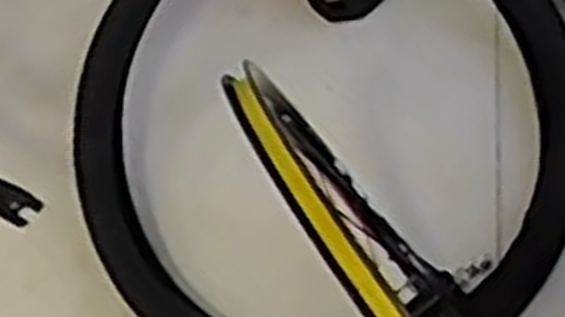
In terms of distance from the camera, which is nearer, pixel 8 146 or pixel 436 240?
pixel 436 240

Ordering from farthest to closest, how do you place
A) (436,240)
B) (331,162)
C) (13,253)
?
(13,253)
(436,240)
(331,162)

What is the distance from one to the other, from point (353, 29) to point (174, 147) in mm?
239

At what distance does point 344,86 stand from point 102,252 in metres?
0.316

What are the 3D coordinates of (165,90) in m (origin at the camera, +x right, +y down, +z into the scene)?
(-0.125, -0.073, 1.237)

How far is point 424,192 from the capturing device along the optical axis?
3.852 feet

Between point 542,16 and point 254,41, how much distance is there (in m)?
0.322

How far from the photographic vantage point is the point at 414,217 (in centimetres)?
116.9

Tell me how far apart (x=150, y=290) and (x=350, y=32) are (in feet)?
1.170

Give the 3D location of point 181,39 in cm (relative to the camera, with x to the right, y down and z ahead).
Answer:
(-10.8, -12.8, 123.5)

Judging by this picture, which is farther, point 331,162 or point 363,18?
point 363,18

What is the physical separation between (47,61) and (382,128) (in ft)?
1.355

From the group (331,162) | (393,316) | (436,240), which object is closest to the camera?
(393,316)

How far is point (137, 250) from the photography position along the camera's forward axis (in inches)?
47.20

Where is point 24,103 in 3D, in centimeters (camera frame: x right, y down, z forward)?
(-29.1, -6.3, 132.2)

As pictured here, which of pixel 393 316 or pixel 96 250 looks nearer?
pixel 393 316

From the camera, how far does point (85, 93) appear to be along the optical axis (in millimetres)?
1213

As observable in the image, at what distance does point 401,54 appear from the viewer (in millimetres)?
1244

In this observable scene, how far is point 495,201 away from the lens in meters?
1.118

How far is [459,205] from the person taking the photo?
1143 millimetres

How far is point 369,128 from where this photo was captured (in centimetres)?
123.8

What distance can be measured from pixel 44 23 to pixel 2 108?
12.0cm

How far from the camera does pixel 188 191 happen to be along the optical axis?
48.98 inches
